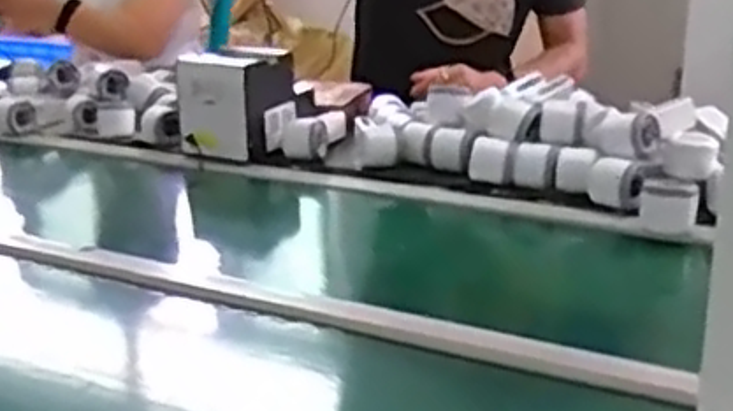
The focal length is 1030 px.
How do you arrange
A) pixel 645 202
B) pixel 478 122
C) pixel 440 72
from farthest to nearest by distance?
pixel 440 72 → pixel 478 122 → pixel 645 202

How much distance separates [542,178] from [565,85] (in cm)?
20.4

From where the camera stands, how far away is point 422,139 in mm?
1430

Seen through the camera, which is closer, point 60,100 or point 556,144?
point 556,144

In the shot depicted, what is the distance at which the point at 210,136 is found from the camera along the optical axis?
1467 mm

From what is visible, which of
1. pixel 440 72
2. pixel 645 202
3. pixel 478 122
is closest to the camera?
pixel 645 202

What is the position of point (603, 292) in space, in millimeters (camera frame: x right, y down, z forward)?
(299, 111, 1333)

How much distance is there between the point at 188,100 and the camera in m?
1.46

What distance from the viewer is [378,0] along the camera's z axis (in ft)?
5.79

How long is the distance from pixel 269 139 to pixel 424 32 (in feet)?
1.45

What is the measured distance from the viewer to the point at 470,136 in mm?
1386

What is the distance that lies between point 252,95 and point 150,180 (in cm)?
31.1

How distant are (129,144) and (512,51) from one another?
0.69 meters

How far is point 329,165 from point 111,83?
437 millimetres

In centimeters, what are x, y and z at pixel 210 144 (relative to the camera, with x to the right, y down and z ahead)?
(-22.5, -8.7, 147.0)

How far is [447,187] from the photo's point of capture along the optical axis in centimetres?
136.4

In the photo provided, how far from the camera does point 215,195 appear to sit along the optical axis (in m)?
1.52

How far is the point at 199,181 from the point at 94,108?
0.816ft

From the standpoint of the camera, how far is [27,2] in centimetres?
189.5

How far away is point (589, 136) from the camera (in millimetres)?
1331

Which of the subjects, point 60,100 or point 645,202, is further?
point 60,100

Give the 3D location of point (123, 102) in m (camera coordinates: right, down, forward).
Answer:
(-0.389, -0.165, 1.630)
